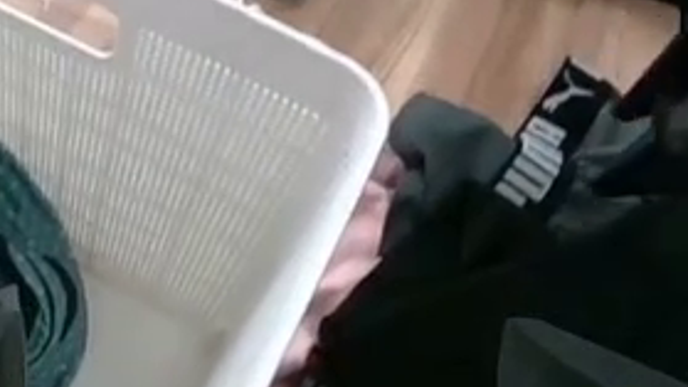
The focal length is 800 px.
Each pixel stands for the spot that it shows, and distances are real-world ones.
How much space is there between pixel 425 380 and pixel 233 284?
117 millimetres

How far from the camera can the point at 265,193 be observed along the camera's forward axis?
1.080 ft

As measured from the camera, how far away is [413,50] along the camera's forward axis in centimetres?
61.9

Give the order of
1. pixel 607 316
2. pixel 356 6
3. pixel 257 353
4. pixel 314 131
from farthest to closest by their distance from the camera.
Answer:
pixel 356 6, pixel 607 316, pixel 314 131, pixel 257 353

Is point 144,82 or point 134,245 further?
point 134,245

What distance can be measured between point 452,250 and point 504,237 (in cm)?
2.9

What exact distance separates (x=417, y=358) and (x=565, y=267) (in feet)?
0.332

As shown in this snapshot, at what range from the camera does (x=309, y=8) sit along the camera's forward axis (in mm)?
613

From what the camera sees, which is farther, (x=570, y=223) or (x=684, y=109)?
(x=570, y=223)

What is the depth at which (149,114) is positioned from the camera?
325 millimetres

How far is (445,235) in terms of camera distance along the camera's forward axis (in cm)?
45.8

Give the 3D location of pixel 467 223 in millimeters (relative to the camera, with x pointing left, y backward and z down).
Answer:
(-65, -461, 17)

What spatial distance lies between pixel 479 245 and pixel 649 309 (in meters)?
0.103

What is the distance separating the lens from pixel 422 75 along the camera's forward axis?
23.88 inches

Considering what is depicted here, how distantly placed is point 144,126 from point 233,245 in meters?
0.069

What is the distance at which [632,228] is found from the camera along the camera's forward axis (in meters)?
0.501

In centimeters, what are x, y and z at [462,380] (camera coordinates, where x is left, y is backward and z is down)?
(-5.9, -43.1, 9.8)

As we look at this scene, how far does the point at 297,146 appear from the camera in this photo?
1.003 feet

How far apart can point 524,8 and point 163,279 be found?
1.333 feet

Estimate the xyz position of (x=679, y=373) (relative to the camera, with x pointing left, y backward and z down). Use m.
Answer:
(-0.175, -0.461, 0.097)

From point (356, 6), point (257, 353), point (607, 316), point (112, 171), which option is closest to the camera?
point (257, 353)

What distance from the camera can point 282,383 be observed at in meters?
0.434

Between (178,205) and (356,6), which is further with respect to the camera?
(356,6)
